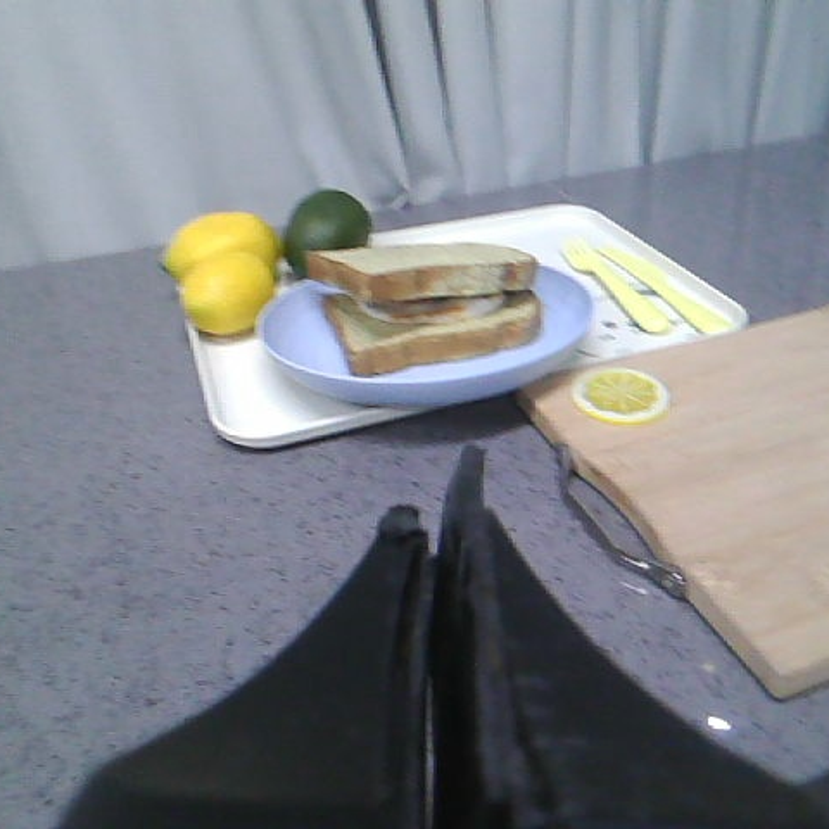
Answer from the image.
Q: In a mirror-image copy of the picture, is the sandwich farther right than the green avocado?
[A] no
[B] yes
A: A
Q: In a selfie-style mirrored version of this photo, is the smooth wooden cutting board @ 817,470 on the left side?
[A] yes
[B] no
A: A
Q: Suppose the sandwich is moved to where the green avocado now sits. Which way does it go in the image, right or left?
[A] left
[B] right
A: A
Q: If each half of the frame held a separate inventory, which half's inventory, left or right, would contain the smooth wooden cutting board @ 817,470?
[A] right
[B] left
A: A
